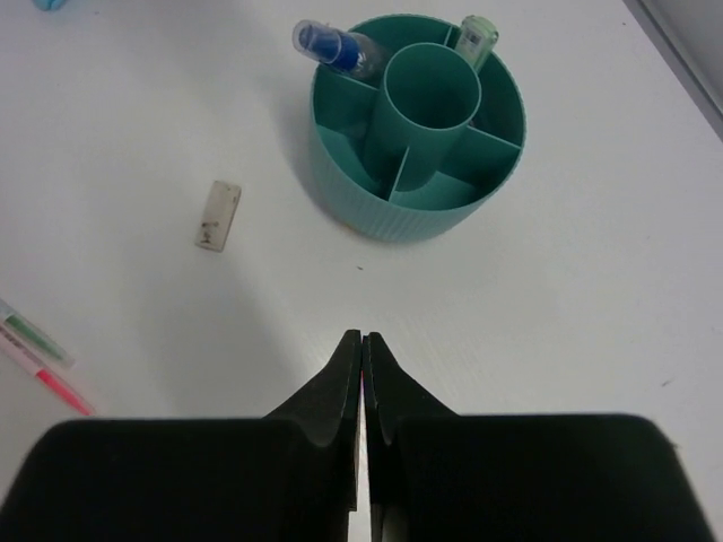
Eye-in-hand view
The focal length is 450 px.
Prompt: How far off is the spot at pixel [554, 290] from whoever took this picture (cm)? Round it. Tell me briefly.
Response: Maybe 39 cm.

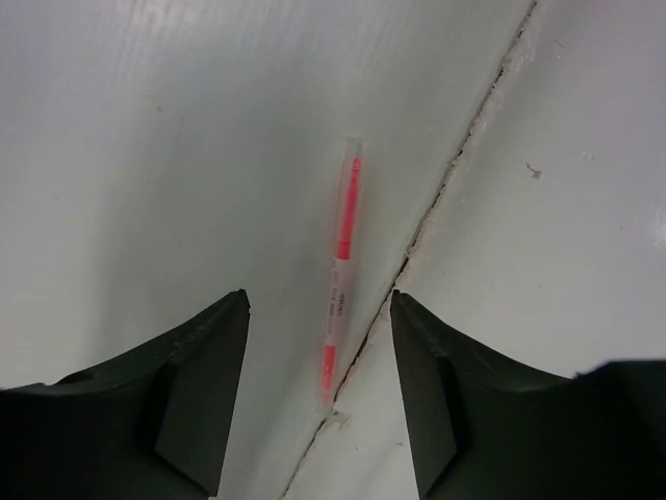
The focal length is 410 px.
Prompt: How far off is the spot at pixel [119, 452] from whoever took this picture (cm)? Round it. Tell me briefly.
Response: Maybe 6 cm.

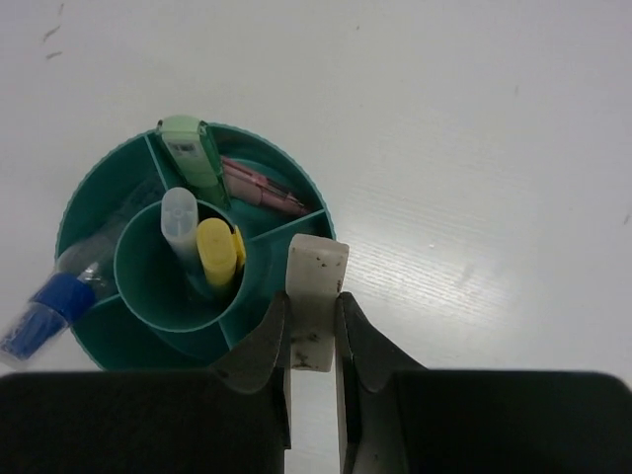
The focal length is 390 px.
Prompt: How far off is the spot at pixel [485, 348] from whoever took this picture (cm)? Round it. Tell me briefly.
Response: Maybe 30 cm.

